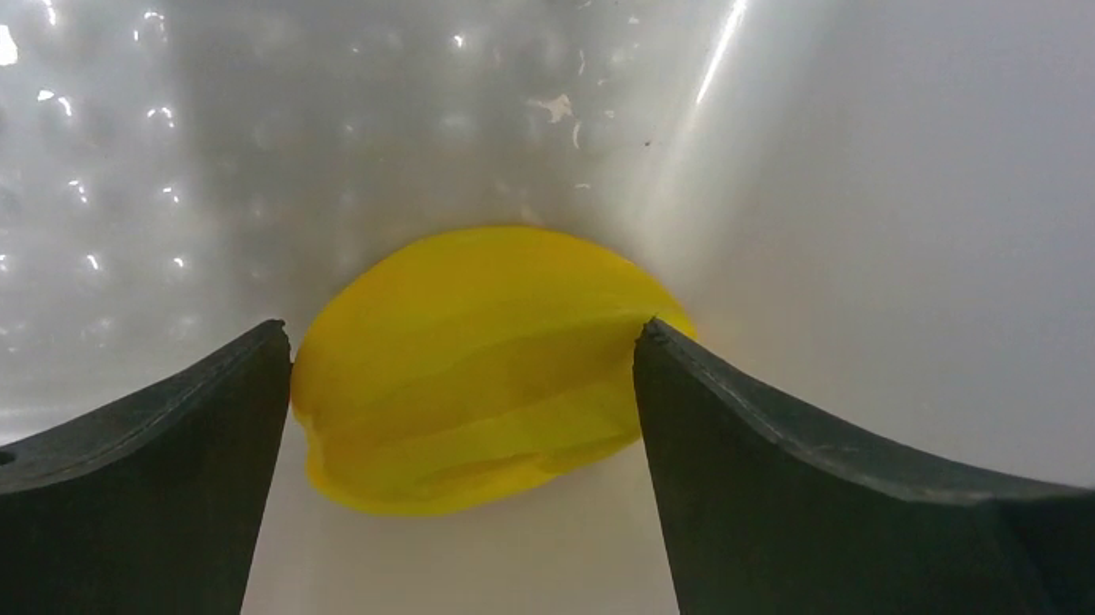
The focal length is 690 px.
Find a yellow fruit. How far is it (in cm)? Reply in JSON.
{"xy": [461, 376], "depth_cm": 14.0}
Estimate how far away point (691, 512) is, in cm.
11.0
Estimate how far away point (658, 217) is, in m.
0.175
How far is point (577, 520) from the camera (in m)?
0.169
